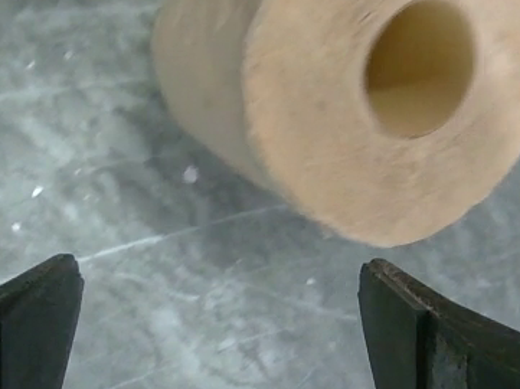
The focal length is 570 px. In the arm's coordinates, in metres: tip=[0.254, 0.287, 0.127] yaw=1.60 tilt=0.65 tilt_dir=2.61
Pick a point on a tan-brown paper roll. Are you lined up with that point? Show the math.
Tan-brown paper roll: pixel (356, 33)
Spot straight below the gripper: (135, 154)
Offset right in the image ≈ 0.040 m
Offset up in the image ≈ 0.058 m
Image right, in the arm's axes = (cos(yaw), sin(yaw)) = (cos(1.60), sin(1.60)) = (-0.029, 1.000)
Image up, in the arm's axes = (-sin(yaw), cos(yaw)) = (-1.000, -0.029)
Move = offset right × image right + offset up × image up = 0.040 × (-0.029, 1.000) + 0.058 × (-1.000, -0.029) = (-0.059, 0.038) m
Target = tip + move = (0.254, 0.287) + (-0.059, 0.038) = (0.195, 0.325) m
Length of the move = √((-0.059)² + 0.038²) = 0.070 m
Lined up (within 0.02 m)? 0.070 ≥ 0.02, so no
